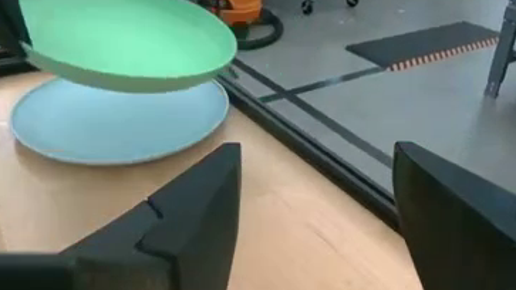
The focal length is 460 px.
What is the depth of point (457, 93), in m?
2.688
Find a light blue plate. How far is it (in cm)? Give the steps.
Location: (120, 124)
Edge pixels: (10, 121), (222, 123)
Apparent size = sqrt((222 - 10)^2 + (123 - 121)^2) = 212 px
Actual size: about 24.4 cm
Distance = focal length * actual size / apparent size = 460 * 24.4 / 212 = 52.9 cm
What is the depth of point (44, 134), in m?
0.525
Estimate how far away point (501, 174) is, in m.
2.002
